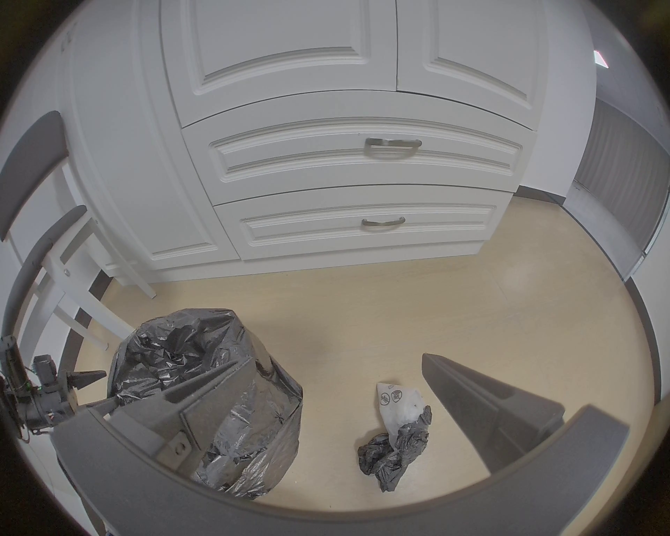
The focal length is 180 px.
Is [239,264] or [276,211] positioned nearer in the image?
[276,211]

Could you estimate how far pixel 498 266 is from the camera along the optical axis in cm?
52.6

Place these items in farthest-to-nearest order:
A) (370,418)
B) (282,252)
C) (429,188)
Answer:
(282,252), (429,188), (370,418)

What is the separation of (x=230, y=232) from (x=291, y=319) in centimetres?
27.6

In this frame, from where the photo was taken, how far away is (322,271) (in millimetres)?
558

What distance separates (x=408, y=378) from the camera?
34.2 cm

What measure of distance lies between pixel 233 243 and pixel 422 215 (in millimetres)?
498

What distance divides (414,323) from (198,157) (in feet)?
2.02

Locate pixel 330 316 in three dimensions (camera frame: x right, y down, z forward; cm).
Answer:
(-1.1, 12.3, 45.8)

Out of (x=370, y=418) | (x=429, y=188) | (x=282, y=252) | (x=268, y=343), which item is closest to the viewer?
(x=370, y=418)

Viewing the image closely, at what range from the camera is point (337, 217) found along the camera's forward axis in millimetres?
418

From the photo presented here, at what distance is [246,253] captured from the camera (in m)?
0.48

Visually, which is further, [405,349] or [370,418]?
[405,349]

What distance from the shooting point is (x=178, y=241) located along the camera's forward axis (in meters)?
0.42

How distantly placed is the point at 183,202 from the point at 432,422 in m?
0.73

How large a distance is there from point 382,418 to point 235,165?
56.0 cm

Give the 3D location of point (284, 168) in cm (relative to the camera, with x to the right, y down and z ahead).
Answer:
(-9.8, -19.4, 32.0)

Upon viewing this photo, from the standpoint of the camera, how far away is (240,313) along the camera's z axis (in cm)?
47.4

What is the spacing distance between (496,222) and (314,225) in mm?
554

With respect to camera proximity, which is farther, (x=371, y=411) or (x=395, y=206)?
(x=395, y=206)

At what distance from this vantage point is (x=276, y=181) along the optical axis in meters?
0.34

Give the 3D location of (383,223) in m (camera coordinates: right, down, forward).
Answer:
(0.117, -0.108, 0.424)

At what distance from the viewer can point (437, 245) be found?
51.7 centimetres
